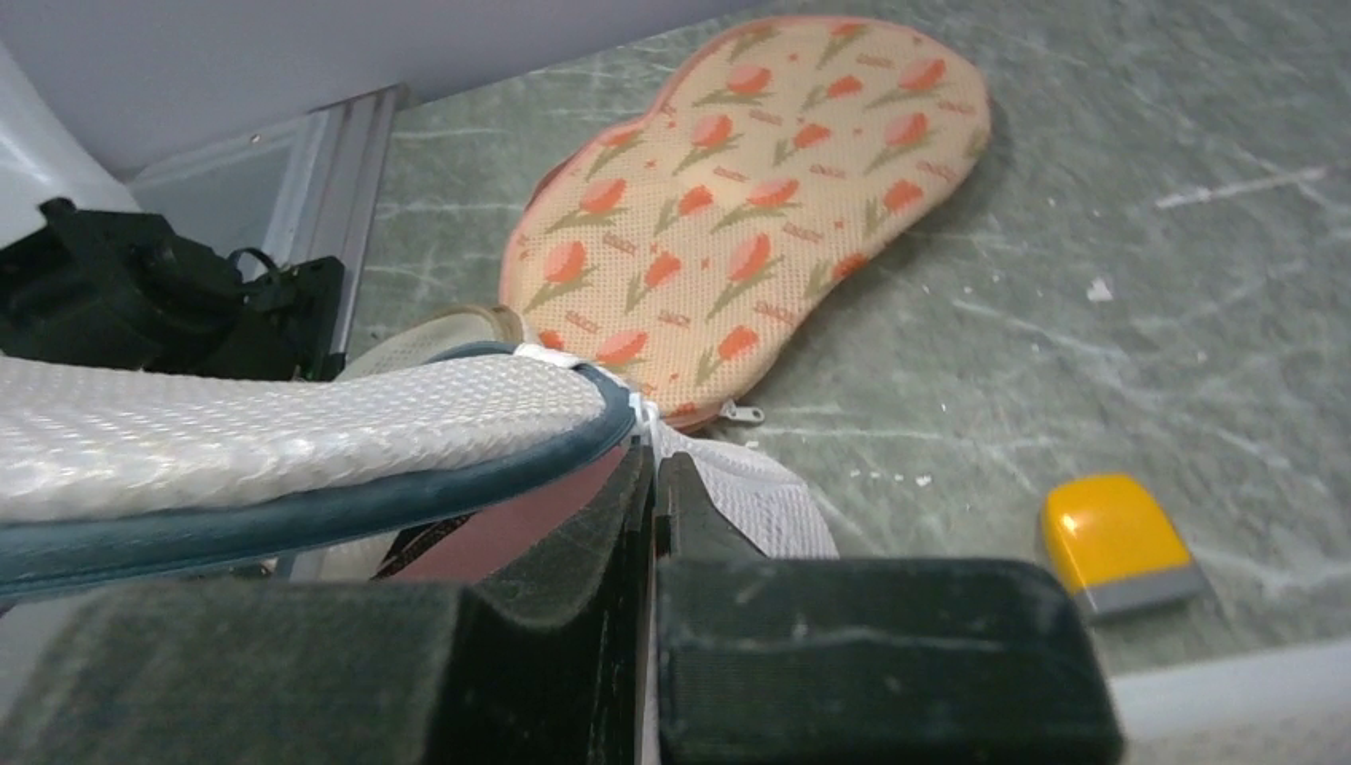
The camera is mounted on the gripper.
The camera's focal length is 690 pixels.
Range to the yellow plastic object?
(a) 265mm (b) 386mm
(a)

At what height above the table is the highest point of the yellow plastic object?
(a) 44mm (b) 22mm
(b)

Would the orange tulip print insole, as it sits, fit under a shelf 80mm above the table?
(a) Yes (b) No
(a)

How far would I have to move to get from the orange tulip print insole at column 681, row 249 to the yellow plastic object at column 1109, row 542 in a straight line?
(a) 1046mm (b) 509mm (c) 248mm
(c)

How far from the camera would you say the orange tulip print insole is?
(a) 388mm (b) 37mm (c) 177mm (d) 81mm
(a)

